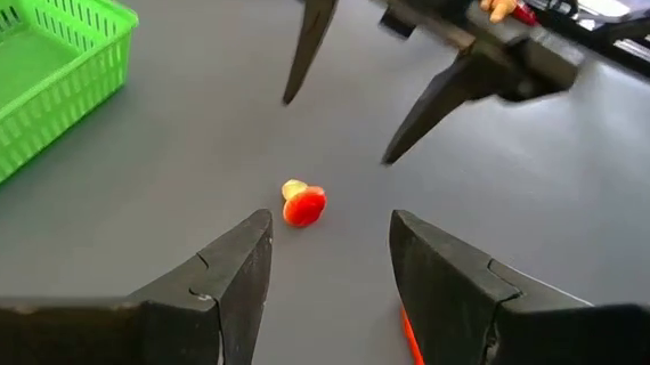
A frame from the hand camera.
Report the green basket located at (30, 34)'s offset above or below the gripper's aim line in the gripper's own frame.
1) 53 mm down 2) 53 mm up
2)
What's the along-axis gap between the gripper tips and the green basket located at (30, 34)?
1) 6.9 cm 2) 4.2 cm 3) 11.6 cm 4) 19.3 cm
4)
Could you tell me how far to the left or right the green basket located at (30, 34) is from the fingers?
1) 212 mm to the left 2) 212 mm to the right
1)
